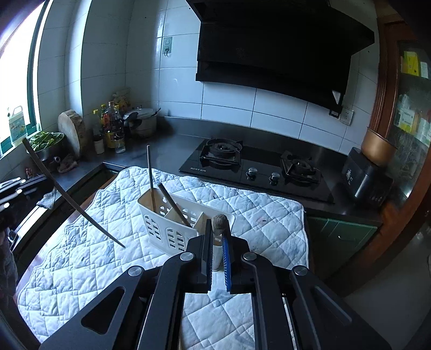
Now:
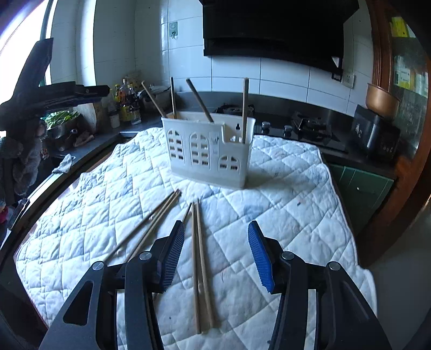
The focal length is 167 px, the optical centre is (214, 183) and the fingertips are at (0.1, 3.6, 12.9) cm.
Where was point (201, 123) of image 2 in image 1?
[176, 224]
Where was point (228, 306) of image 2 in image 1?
out of view
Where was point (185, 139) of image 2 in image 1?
[161, 229]
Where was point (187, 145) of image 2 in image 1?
[163, 233]
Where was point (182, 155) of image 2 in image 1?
[159, 237]
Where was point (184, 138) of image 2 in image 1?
[160, 227]
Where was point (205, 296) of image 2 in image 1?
out of view
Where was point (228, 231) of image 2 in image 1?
[200, 314]
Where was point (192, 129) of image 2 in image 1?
[168, 225]
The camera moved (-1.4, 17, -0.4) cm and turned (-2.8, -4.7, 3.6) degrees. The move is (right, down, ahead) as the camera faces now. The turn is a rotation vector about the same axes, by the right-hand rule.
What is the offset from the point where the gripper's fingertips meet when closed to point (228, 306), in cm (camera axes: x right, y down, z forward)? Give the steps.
Same point in image 1: out of view, so can't triangulate
Depth ≈ 17.1 cm
Right of the camera ≈ 1.8 cm
Down from the camera ≈ 16.0 cm
From the fingertips = (right, down, depth) − fingertips = (1.8, 16.0, 17.1) − (0.1, 3.6, 12.9) = (1.7, 12.4, 4.2) cm
Is that point where the fingertips would close? no
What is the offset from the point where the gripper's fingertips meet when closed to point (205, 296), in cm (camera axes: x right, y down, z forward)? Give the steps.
Same point in image 1: out of view, so can't triangulate
Depth ≈ 18.3 cm
Right of the camera ≈ -1.3 cm
Down from the camera ≈ 15.0 cm
From the fingertips = (right, down, depth) − fingertips = (-1.3, 15.0, 18.3) − (0.1, 3.6, 12.9) = (-1.4, 11.4, 5.4) cm
Is that point where the fingertips would close? no
